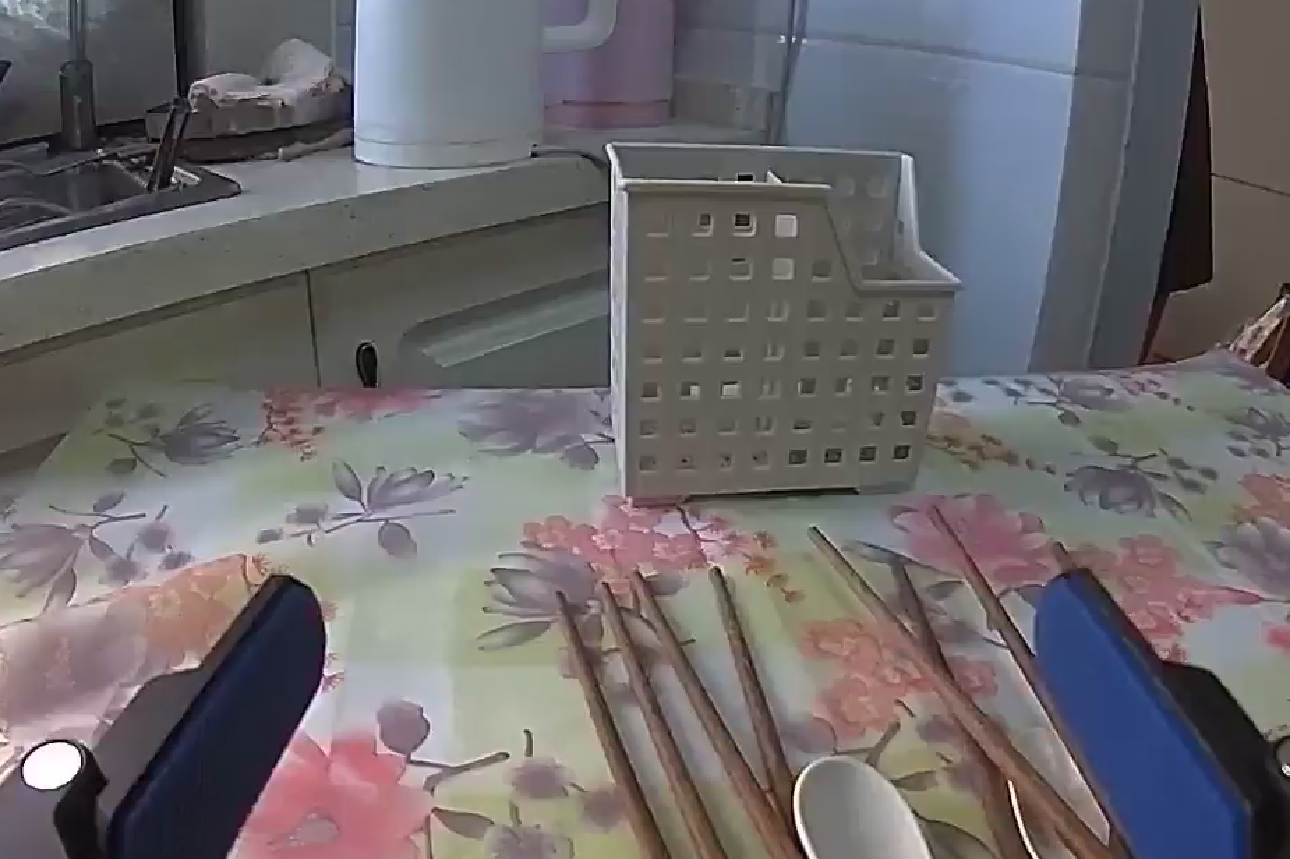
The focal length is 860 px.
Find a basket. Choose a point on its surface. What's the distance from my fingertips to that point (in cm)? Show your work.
Where the fingertips would meet: at (678, 566), depth ≈ 13.1 cm
Basket: at (781, 308), depth ≈ 35.7 cm
Forward = object depth − fingertip depth = 35.7 − 13.1 = 22.6 cm
Right of the fingertips ≈ 4.2 cm
Down from the fingertips ≈ -4.9 cm
Distance = √(forward² + right² + down²) = √(22.6² + 4.2² + (-4.9)²) = 23.5 cm
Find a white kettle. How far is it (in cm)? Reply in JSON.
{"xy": [448, 31], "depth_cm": 56.3}
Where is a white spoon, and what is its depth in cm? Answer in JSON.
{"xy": [866, 849], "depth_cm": 20.7}
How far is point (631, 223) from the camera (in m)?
0.329
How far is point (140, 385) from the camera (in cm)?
44.0
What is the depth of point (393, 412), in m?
0.452
